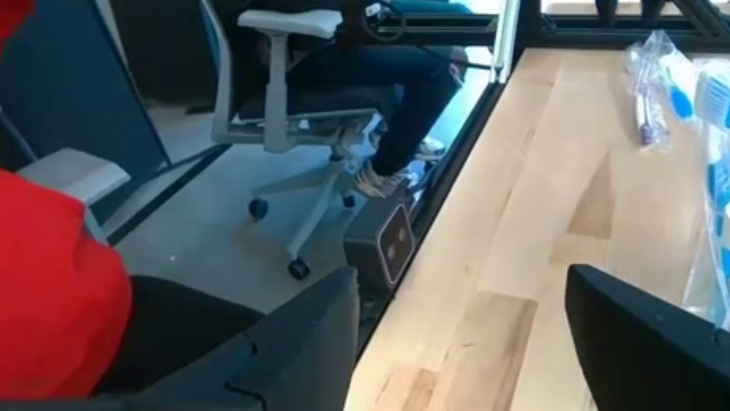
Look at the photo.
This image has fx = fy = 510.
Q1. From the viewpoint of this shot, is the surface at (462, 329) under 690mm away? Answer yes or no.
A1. Yes

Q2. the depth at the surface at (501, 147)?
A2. 474mm

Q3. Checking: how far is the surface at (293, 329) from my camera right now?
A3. 76mm

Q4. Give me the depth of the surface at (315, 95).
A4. 1334mm

